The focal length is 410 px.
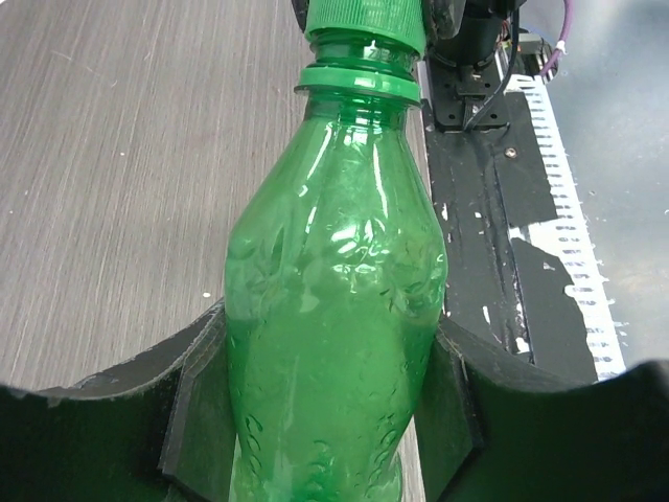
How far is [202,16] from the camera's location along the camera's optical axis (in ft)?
1.539

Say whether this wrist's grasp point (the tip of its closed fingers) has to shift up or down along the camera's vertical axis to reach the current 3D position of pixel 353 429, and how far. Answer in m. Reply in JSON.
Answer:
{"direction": "down", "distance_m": 0.024}

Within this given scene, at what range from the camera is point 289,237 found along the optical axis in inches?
3.68

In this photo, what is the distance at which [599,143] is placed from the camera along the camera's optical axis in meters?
0.384

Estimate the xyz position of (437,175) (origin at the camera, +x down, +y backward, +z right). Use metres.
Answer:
(-0.071, -0.374, 0.093)

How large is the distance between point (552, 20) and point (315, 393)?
0.527 m

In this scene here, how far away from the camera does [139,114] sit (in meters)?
0.410

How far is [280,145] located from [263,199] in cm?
30.4

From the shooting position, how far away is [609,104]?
1.321 ft

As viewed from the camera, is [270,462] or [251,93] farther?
[251,93]

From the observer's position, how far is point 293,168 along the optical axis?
0.098 m

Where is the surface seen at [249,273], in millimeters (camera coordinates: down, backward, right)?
(5, -99, -21)

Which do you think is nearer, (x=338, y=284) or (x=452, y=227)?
(x=338, y=284)

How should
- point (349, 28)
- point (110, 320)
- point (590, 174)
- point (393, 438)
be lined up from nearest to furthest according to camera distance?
point (349, 28), point (393, 438), point (110, 320), point (590, 174)

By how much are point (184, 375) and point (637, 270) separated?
14.66 inches

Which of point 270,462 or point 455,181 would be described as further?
point 455,181

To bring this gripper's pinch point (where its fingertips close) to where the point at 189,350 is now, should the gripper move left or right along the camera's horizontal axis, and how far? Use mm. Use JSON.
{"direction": "left", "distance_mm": 29}

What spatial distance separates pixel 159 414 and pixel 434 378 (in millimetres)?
64

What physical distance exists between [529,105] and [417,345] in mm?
389

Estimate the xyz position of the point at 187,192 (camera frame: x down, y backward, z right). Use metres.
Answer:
(-0.054, -0.370, -0.134)

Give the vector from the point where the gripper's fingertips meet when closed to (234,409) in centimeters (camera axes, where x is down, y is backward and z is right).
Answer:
(2.4, 3.8, -2.4)

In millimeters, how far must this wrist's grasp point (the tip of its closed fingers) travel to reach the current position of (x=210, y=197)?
254

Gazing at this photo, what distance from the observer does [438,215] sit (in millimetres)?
356

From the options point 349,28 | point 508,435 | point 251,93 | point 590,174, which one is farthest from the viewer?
point 251,93

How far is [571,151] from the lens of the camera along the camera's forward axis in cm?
38.1

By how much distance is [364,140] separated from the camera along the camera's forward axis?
0.094 metres

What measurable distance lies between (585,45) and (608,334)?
0.318 metres
